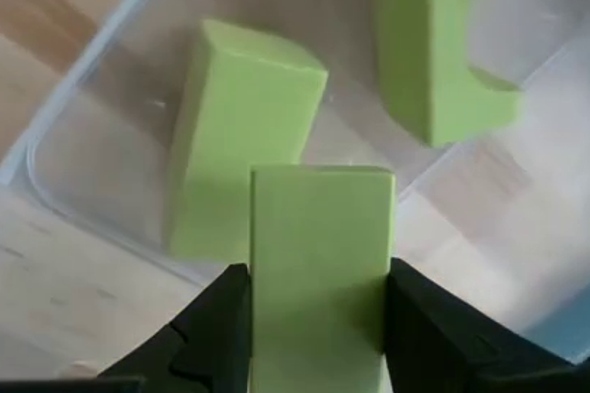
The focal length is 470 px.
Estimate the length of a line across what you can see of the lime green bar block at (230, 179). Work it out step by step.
Real span ≈ 6.5 cm
Edge pixels: (211, 259), (267, 35)
Apparent span = √((267 - 211)² + (259 - 35)²) = 231 px
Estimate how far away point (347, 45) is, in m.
0.15
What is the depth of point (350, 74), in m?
0.15
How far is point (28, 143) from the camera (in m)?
0.15
